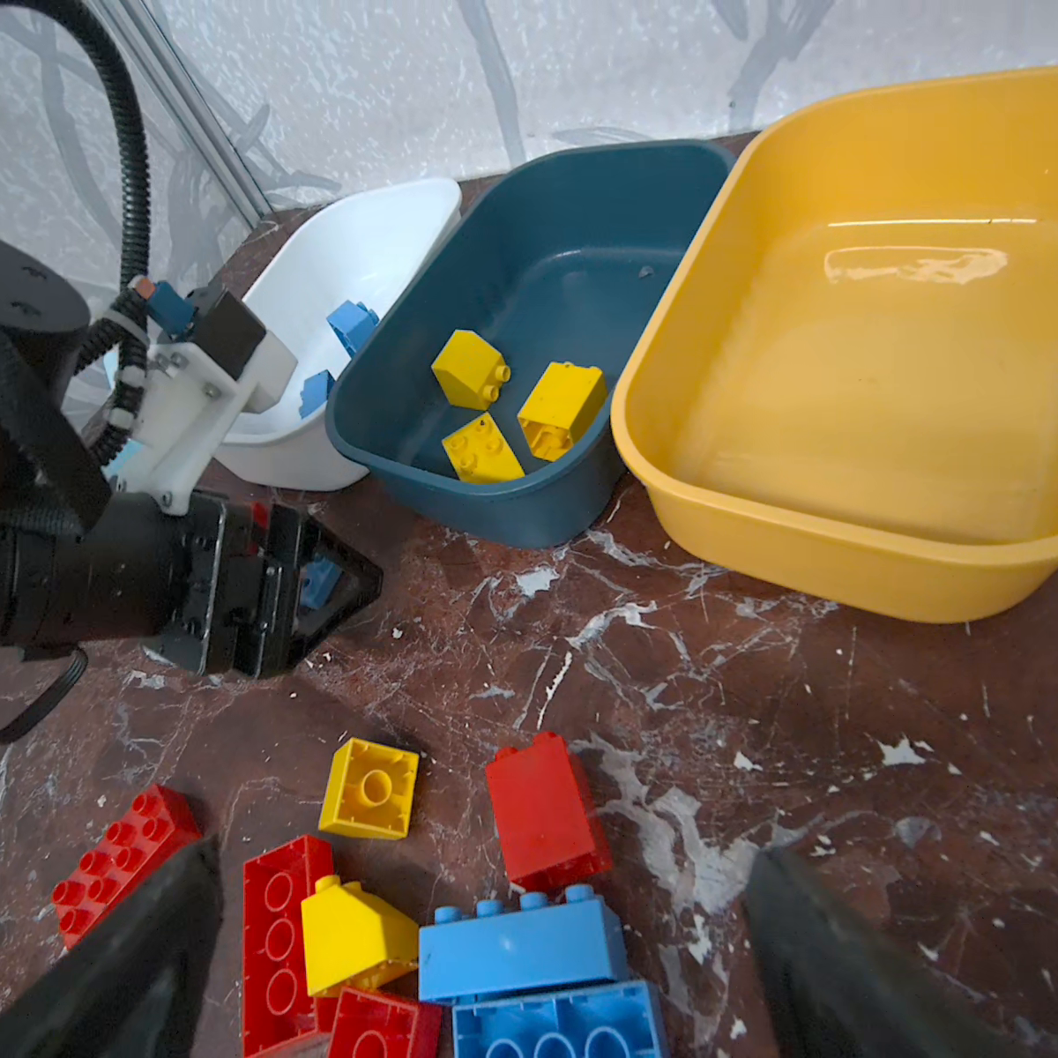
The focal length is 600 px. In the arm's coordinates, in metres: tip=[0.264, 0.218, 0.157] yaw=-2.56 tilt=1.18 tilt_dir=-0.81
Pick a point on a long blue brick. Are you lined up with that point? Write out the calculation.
Long blue brick: pixel (547, 945)
Spot straight below the gripper: (627, 958)
Gap right in the picture: about -0.022 m
Gap up in the picture: about 0.004 m
Picture right, in the arm's axes = (cos(yaw), sin(yaw)) = (cos(-2.56), sin(-2.56)) = (-0.836, -0.549)
Picture up, in the arm's axes = (-sin(yaw), cos(yaw)) = (0.549, -0.836)
Move = gap right * picture right + gap up * picture up = -0.022 * (-0.836, -0.549) + 0.004 * (0.549, -0.836) = (0.021, 0.009) m
Goal = tip + move = (0.264, 0.218) + (0.021, 0.009) = (0.285, 0.227) m
Distance to move = sqrt(0.021^2 + 0.009^2) = 0.023 m
Lined up (within 0.02 m)? 0.023 >= 0.02, so no
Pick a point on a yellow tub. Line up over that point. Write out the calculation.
Yellow tub: pixel (899, 394)
Spot straight below the gripper: (627, 958)
Gap right in the picture: about 0.155 m
Gap up in the picture: about 0.196 m
Picture right, in the arm's axes = (cos(yaw), sin(yaw)) = (cos(-2.56), sin(-2.56)) = (-0.836, -0.549)
Picture up, in the arm's axes = (-sin(yaw), cos(yaw)) = (0.549, -0.836)
Move = gap right * picture right + gap up * picture up = 0.155 * (-0.836, -0.549) + 0.196 * (0.549, -0.836) = (-0.022, -0.249) m
Goal = tip + move = (0.264, 0.218) + (-0.022, -0.249) = (0.242, -0.031) m
Distance to move = sqrt((-0.022)^2 + (-0.249)^2) = 0.250 m
Lined up before the move (within 0.02 m)? 0.250 >= 0.02, so no
